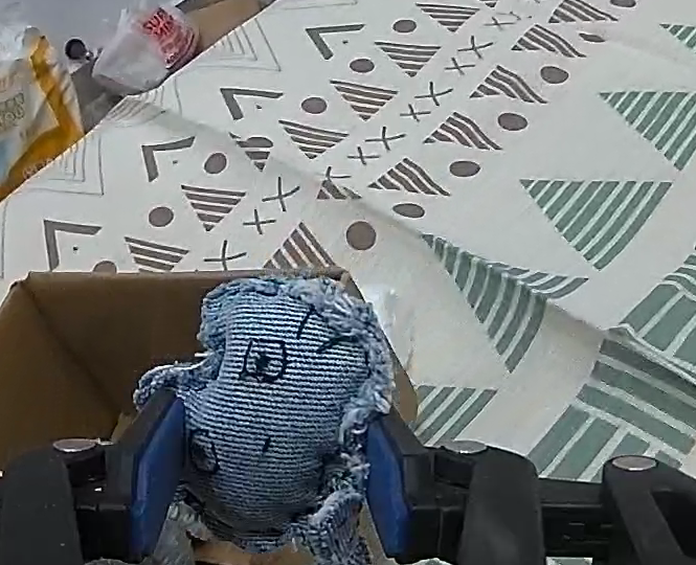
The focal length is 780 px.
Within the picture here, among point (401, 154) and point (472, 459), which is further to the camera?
point (401, 154)

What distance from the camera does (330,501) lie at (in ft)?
0.42

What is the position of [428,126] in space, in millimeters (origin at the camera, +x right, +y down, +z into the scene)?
(49, -93, 459)

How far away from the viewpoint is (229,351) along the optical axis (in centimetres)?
13.5

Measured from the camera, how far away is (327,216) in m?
0.40

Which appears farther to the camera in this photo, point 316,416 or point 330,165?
point 330,165

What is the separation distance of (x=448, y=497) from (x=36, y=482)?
50 millimetres

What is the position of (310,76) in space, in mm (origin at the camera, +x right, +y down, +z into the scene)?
(-25, -139, 519)

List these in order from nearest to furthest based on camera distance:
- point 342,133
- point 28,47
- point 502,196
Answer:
point 502,196, point 342,133, point 28,47

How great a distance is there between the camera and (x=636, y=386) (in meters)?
0.30

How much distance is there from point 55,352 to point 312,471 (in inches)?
9.13

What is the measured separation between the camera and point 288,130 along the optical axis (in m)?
0.48

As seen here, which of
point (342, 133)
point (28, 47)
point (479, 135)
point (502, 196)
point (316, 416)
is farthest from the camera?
point (28, 47)

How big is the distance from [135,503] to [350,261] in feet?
0.97

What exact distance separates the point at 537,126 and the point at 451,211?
79 millimetres

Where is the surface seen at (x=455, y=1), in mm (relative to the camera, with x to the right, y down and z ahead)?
(80, -199, 530)

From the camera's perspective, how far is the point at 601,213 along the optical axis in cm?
37.4

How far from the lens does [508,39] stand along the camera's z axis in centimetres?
48.1

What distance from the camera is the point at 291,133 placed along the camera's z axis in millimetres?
481

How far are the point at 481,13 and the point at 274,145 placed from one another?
17.1 cm

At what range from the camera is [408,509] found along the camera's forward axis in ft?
0.32

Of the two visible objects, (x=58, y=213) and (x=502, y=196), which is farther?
(x=58, y=213)

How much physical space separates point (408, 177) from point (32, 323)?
0.22m
